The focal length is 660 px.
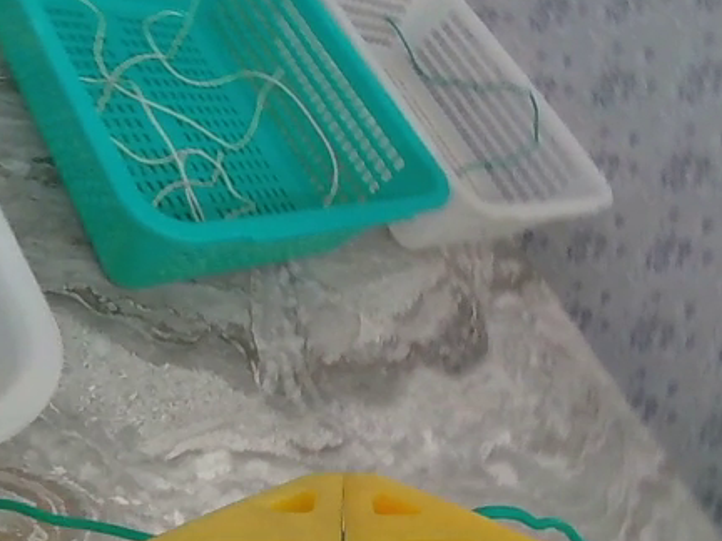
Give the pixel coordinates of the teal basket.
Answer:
[208,254]

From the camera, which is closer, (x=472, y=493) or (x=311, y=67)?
(x=472, y=493)

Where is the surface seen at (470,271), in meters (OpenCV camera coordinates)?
(0.104, 0.001, 0.633)

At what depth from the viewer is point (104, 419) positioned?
0.344m

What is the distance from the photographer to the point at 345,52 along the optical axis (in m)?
0.521

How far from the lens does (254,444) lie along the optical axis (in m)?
0.389

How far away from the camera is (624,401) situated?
0.654 meters

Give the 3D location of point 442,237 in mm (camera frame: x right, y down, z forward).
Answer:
(71, -29, 582)

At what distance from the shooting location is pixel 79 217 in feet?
1.338

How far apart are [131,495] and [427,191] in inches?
11.10

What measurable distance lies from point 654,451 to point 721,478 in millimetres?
104

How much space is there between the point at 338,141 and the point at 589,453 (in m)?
0.341

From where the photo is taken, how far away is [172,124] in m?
0.505

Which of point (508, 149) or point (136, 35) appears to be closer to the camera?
point (136, 35)

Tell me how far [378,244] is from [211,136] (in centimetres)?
16.9

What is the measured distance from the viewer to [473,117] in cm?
74.9

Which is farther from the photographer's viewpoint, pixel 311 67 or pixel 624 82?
pixel 624 82

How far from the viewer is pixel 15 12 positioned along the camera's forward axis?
1.219 feet
